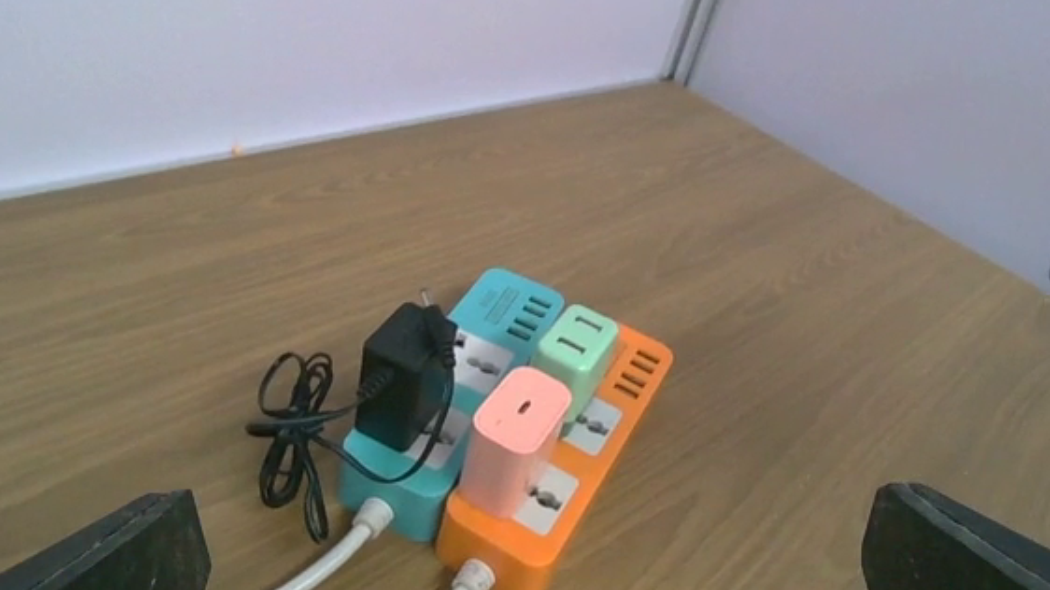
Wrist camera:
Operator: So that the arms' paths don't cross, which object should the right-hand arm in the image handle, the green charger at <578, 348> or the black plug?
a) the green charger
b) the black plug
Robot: a)
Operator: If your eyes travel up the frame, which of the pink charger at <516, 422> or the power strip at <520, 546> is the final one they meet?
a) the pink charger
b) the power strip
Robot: a)
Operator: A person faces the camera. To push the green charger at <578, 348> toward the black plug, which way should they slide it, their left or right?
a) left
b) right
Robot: b)
